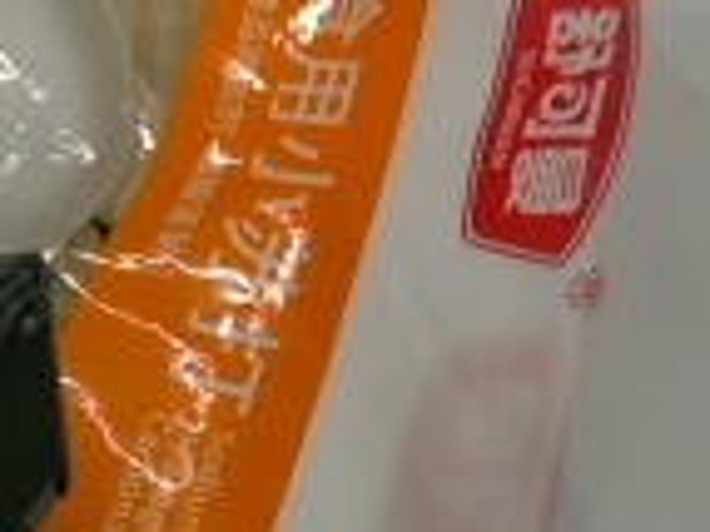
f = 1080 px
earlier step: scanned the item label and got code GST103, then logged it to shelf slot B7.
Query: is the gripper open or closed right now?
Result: i can't tell, since the view doesn't clearly show both fingers.
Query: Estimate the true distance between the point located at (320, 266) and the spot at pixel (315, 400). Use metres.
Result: around 0.022 meters
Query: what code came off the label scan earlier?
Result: it was GST103
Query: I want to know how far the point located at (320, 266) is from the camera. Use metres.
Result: around 0.177 meters
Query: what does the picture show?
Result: a close, blurry view of shiny white and orange packaging with chinese writing and a red logo, with a dark object at the left edge and something pale and glossy above it.
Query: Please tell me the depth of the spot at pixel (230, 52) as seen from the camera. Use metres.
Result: around 0.193 meters
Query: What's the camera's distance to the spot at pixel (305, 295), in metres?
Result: around 0.175 meters
